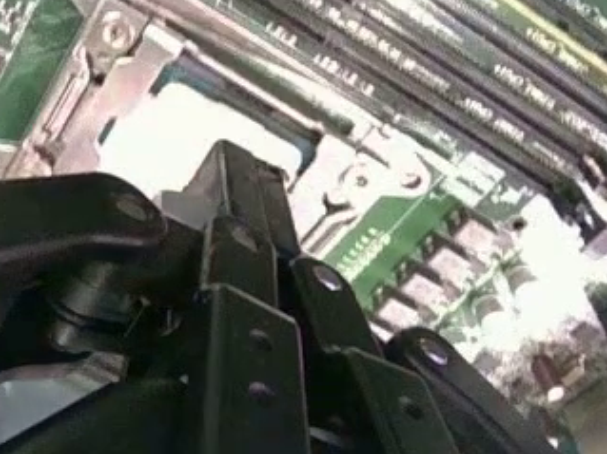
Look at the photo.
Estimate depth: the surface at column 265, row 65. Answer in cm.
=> It's about 17.8cm away.
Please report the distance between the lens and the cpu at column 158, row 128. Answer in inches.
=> 7.2in from the camera.
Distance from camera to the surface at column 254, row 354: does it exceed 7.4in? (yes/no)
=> no
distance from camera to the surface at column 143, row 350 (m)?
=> 0.109m.
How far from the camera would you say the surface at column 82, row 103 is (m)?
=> I'd say 0.179m.
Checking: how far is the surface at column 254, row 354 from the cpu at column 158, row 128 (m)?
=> About 0.106m.
